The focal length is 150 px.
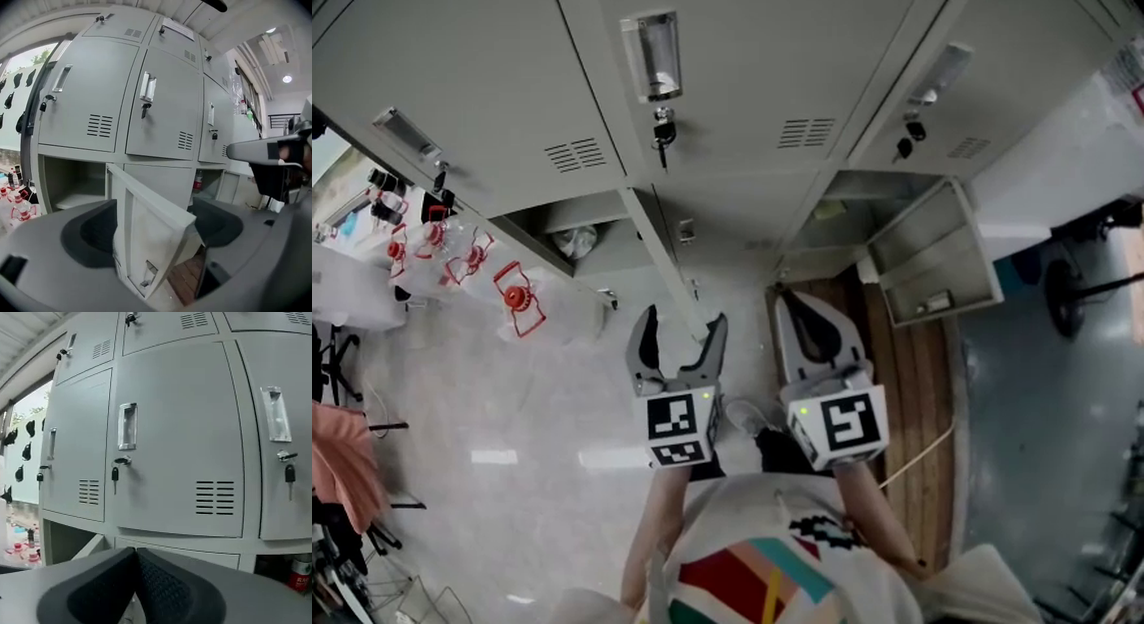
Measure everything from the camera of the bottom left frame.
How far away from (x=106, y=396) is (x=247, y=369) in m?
0.34

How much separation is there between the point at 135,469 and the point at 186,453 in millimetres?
108

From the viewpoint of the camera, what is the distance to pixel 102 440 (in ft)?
1.18

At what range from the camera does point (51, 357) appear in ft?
4.66

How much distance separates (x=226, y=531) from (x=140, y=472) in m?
0.20

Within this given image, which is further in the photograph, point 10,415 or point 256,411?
point 10,415

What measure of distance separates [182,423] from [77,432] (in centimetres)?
29.0

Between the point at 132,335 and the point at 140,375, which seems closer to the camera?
the point at 140,375

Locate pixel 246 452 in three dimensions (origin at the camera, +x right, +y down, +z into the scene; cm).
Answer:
(16.3, -2.9, 26.1)

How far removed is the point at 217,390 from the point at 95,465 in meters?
0.32

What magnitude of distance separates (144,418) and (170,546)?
26.7 centimetres

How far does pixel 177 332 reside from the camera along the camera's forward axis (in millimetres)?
330

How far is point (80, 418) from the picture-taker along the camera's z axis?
0.40 meters

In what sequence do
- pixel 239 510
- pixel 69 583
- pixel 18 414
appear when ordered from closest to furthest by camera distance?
pixel 69 583
pixel 239 510
pixel 18 414

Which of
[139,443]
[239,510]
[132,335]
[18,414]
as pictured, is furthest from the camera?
[18,414]

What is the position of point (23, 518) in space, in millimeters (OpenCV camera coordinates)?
(-1885, 730, 1670)

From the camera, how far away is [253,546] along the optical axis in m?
0.24

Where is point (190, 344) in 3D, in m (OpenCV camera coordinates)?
(0.089, -0.297, 0.314)

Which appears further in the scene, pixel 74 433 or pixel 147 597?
pixel 74 433

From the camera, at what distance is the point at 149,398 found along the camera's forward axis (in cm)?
32.3

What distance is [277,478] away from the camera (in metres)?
0.23

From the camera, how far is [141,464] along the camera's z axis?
0.31m

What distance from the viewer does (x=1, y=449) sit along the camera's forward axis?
1.95 metres
